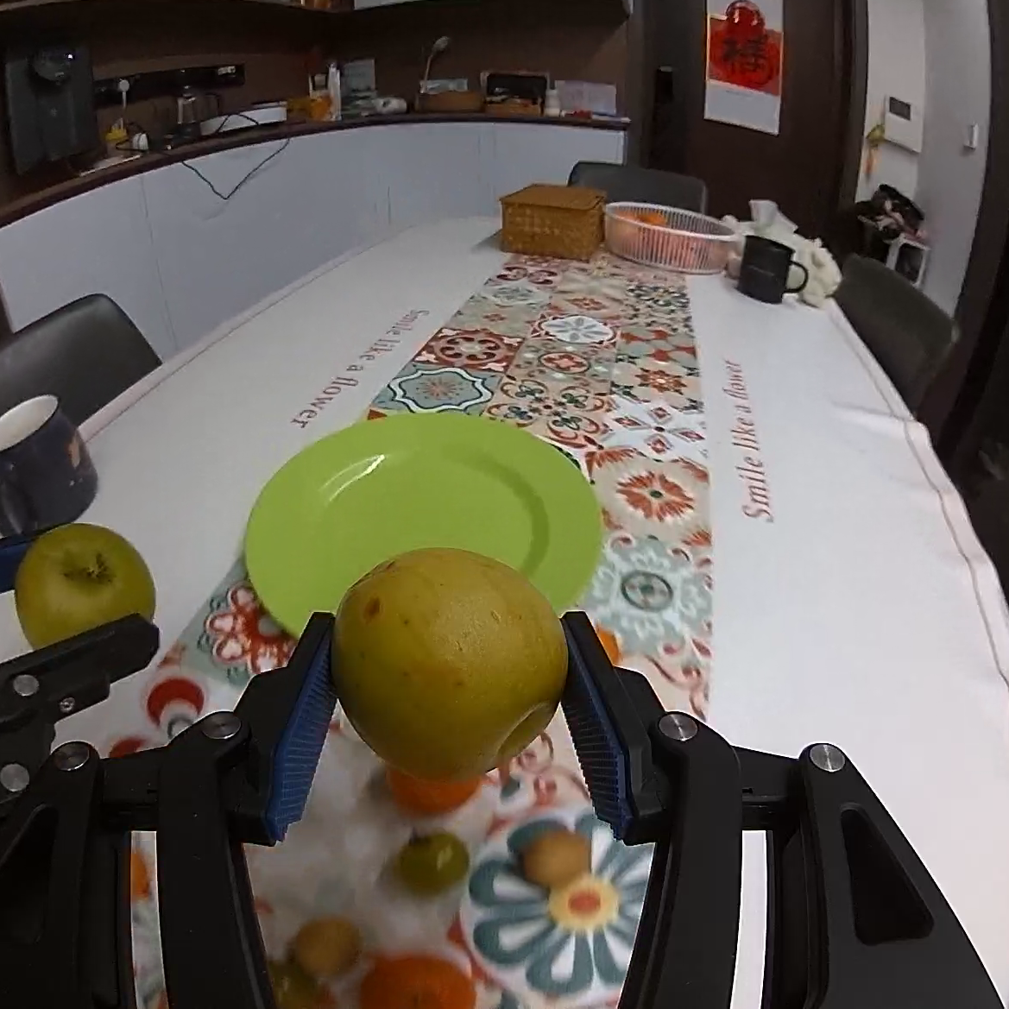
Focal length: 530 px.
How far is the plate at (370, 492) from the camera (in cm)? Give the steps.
Actual size ≈ 21.9 cm
Opposite edges: (246, 533), (596, 503)
Size in the image = sqrt((596 - 246)^2 + (533 - 503)^2) = 351 px
Distance = focal length * actual size / size in the image = 530 * 21.9 / 351 = 33.1 cm
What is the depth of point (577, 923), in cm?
15.7
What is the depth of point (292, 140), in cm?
126.3
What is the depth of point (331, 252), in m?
1.61
